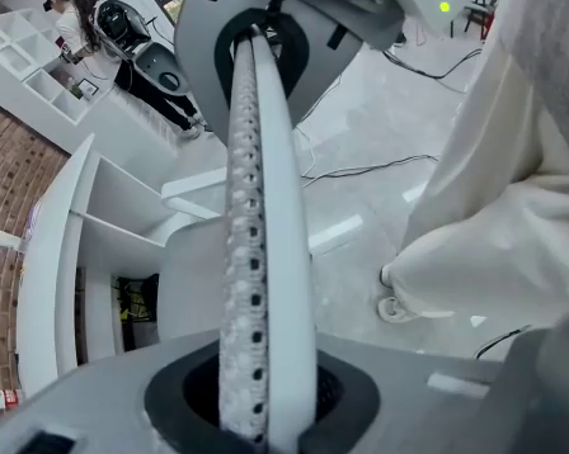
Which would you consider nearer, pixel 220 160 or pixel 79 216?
pixel 79 216

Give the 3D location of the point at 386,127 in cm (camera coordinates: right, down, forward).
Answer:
(62.4, -58.9, 103.7)

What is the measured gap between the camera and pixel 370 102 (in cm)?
113.9

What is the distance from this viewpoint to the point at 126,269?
825 mm

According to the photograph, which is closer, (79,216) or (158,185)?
(79,216)

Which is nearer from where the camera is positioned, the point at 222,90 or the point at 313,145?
the point at 222,90

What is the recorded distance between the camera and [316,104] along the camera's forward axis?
4.057ft

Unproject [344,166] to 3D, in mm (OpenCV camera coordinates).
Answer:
(328, -322, 1007)

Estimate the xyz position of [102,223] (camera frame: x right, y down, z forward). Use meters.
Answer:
(-0.634, -0.014, 0.494)

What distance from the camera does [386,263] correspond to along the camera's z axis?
0.793 meters

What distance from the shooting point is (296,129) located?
46.67 inches

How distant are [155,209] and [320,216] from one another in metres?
0.921

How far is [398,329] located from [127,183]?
4.480 feet

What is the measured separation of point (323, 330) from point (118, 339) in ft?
3.915

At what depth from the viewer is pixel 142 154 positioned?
3.958 feet

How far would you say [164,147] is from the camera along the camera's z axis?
127.4cm

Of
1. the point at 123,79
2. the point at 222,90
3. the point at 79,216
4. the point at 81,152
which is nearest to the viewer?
the point at 222,90

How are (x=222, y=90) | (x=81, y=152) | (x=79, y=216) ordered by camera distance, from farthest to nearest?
(x=81, y=152), (x=79, y=216), (x=222, y=90)

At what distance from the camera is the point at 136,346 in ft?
2.891

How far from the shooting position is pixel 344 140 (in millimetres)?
1069

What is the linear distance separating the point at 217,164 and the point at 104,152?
914 millimetres

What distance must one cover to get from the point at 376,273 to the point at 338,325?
10.65 inches

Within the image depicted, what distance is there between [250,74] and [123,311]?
1.467 metres
